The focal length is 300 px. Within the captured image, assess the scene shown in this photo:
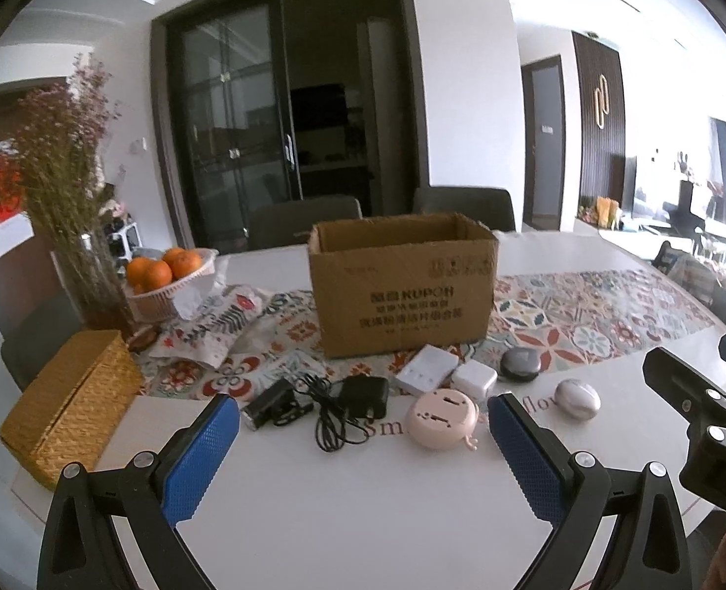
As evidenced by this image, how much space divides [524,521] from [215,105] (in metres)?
2.062

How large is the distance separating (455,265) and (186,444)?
0.332 m

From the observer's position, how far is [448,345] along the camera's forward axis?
410 mm

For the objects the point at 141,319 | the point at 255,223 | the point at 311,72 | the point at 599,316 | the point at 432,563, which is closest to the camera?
the point at 432,563

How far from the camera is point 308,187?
2782 millimetres

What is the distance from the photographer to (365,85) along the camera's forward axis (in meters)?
1.490

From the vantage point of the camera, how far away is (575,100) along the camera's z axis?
6.146 ft

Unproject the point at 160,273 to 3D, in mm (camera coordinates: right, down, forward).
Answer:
(-404, -47, 508)

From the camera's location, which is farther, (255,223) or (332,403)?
(255,223)

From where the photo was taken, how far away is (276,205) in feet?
2.956

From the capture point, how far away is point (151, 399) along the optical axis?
344 mm

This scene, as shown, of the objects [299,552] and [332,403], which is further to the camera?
[332,403]

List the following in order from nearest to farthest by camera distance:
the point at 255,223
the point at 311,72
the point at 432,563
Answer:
1. the point at 432,563
2. the point at 255,223
3. the point at 311,72

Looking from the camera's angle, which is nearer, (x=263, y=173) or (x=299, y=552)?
(x=299, y=552)

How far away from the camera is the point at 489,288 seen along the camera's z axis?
366 millimetres

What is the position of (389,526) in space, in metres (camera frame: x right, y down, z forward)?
(0.022, 0.195, 0.201)

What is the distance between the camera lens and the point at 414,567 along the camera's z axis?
16.4 cm

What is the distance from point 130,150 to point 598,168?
3.829 metres

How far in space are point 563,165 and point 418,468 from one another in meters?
3.292

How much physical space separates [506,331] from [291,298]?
39.1cm

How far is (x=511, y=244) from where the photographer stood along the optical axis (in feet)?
2.461

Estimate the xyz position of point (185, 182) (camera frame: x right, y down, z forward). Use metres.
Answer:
(-1.114, -0.722, 1.583)

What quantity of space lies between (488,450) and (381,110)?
1798 millimetres
